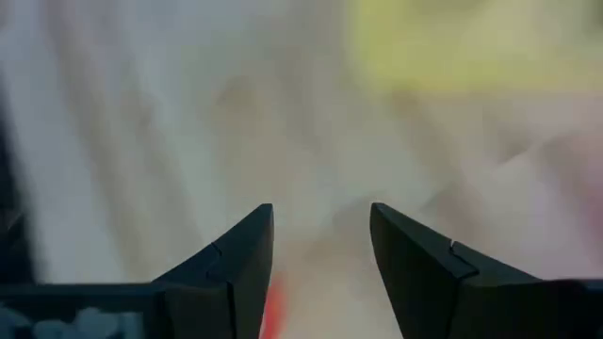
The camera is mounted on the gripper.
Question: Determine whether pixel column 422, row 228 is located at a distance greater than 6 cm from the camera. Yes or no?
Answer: yes

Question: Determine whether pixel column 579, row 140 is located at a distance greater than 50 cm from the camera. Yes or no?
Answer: no

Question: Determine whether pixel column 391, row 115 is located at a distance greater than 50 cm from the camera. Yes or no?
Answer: no

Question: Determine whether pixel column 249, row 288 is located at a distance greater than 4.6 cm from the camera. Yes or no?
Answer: yes

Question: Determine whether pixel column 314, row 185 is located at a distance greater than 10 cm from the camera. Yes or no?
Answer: yes

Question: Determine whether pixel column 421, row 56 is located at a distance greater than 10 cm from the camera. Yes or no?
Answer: yes

